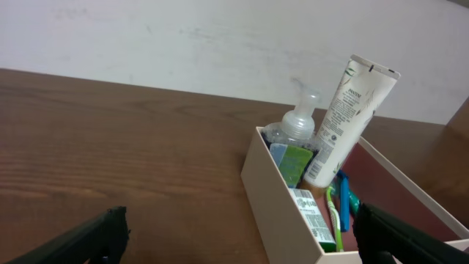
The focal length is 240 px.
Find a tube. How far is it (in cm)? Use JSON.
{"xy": [368, 80], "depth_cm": 28.5}
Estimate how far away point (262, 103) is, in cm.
65.3
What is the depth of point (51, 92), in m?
0.462
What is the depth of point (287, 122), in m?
0.300
